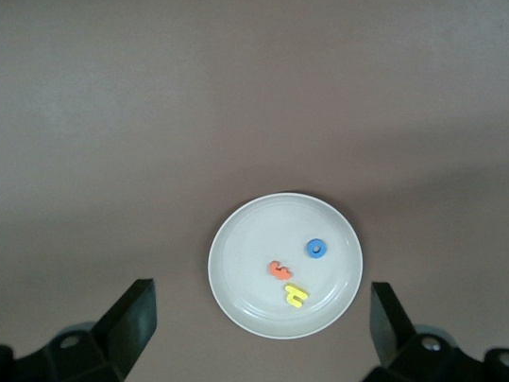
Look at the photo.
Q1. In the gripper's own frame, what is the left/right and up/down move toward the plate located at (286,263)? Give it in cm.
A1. right 0.9 centimeters; down 12.0 centimeters

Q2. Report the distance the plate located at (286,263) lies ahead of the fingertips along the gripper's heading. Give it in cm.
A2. 31.2 centimeters

